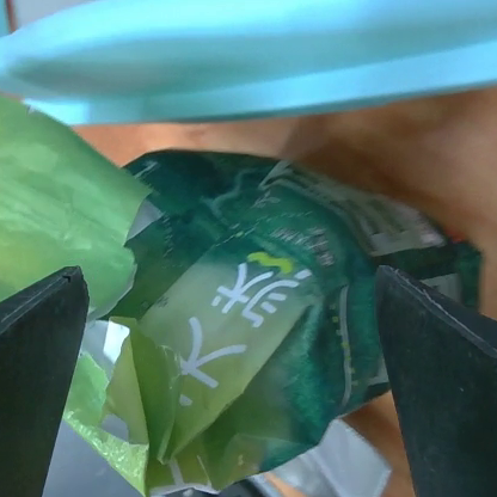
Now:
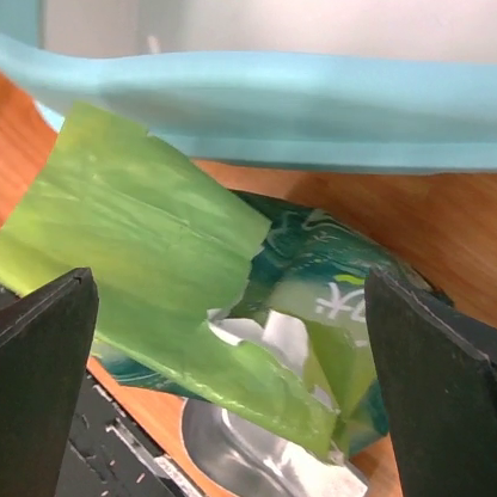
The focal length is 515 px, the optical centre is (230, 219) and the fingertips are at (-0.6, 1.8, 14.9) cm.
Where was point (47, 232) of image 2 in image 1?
out of view
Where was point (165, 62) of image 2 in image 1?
[50, 27]
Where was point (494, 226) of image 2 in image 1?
out of view
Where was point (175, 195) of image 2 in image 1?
[56, 177]
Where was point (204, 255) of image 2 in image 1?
[89, 242]
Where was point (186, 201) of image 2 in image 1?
[66, 182]
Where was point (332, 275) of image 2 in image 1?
[247, 253]
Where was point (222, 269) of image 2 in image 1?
[108, 256]
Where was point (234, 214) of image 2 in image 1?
[107, 191]
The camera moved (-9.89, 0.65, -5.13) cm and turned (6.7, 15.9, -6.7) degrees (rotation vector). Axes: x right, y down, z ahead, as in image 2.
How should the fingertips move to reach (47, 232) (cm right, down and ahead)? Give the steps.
Match in image 1: out of view, so can't triangulate
Depth by eye ≈ 24.8 cm
Right of the camera = (x - centre x) × depth / focal length = (47 - 230) × 24.8 / 515 = -8.8 cm
Down from the camera = (y - centre y) × depth / focal length = (232 - 219) × 24.8 / 515 = 0.6 cm
From the fingertips = (right, down, depth) - fingertips = (-8.8, 0.6, 24.8) - (-0.6, 1.8, 14.9) = (-8.2, -1.2, 9.9) cm
Would closing now pinch that exact spot? no
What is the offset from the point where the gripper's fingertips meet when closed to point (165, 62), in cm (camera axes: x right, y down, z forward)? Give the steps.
Match in image 1: (50, 27)
Lens distortion: small
With the camera's turn undone = (50, 27) rotated by (-6.7, -15.9, 6.7) degrees = (-96, 41)
Shift in x = -96 - 165 = -261 px
Pixels from centre = -96 - 230 = -326 px
Depth = (focal length × move right - pixels from centre × move ahead) / shift = (515 × (-9.89) - (-326) × (-5.13)) / (-261) = (-5093.35 - 1672.38) / (-261) = -6765.73 / (-261) = 25.9 cm
Right of the camera = (x - centre x) × depth / focal length = (165 - 230) × 25.9 / 515 = -3.3 cm
Down from the camera = (y - centre y) × depth / focal length = (62 - 219) × 25.9 / 515 = -7.9 cm
From the fingertips = (right, down, depth) - fingertips = (-3.3, -7.9, 25.9) - (-0.6, 1.8, 14.9) = (-2.7, -9.7, 11.0) cm
Would closing now pinch that exact spot? no
